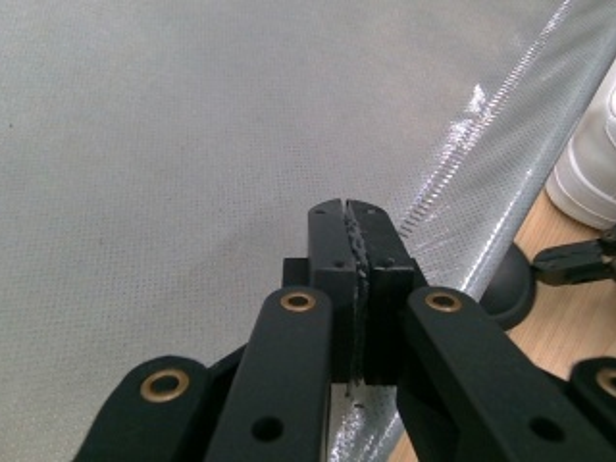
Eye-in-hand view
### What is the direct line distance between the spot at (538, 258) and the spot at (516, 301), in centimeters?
3.5 centimeters

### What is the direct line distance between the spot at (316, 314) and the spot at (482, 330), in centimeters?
2.8 centimeters

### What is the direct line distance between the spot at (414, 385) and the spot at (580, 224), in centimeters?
34.8 centimeters

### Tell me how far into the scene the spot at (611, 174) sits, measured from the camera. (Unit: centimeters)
30.6 centimeters

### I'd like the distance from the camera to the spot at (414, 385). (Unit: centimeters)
7.9 centimeters

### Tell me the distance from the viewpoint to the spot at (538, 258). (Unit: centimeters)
29.1 centimeters

